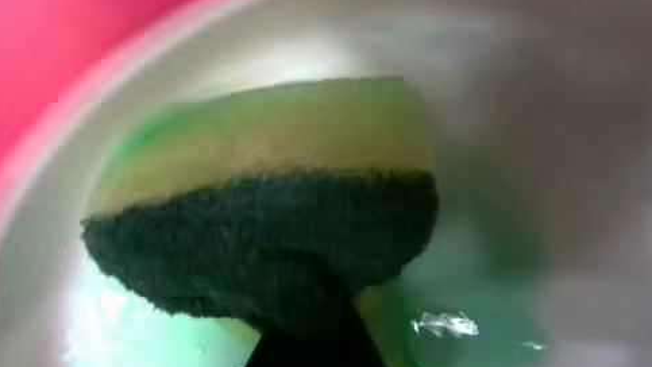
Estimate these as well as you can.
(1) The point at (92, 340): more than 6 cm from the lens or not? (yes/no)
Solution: Yes.
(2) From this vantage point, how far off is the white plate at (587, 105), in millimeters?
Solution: 100 mm.
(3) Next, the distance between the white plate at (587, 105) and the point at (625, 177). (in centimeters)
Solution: That's roughly 2.2 cm.
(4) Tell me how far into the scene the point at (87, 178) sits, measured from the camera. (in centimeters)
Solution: Maybe 8.8 cm.
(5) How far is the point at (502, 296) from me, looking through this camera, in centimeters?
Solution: Close to 11.6 cm.
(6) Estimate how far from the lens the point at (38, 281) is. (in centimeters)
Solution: Its depth is about 9.4 cm.
